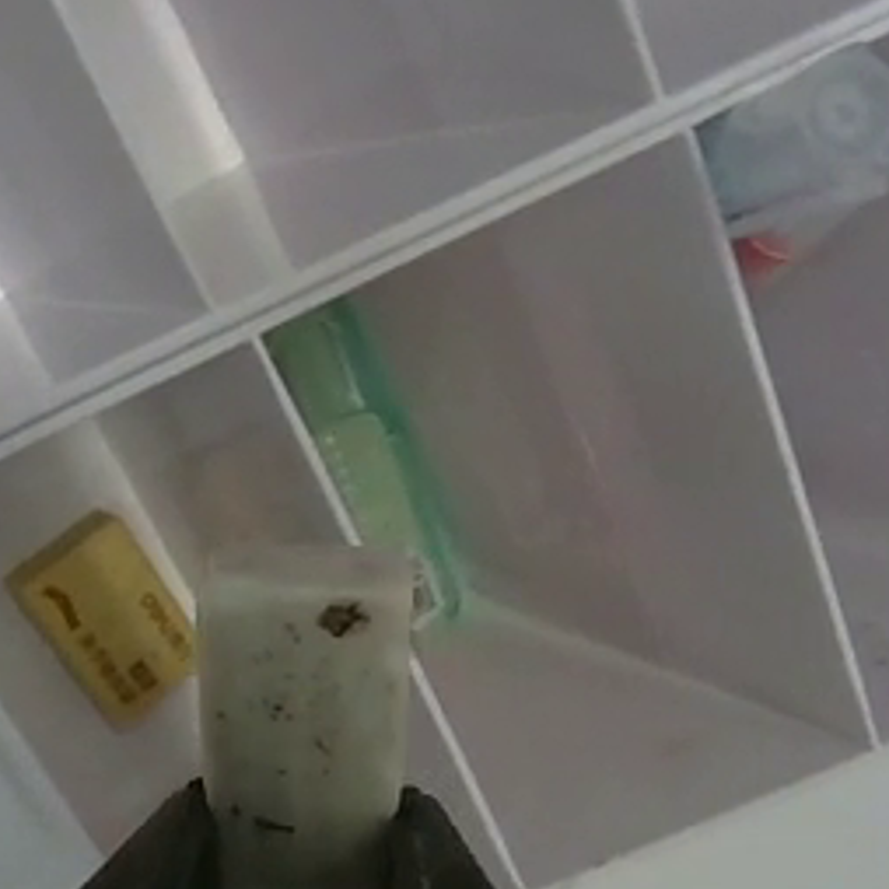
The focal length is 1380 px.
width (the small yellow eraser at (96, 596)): 2cm
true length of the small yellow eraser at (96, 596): 3cm
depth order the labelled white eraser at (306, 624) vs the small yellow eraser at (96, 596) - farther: the small yellow eraser
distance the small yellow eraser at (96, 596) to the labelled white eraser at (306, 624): 12cm
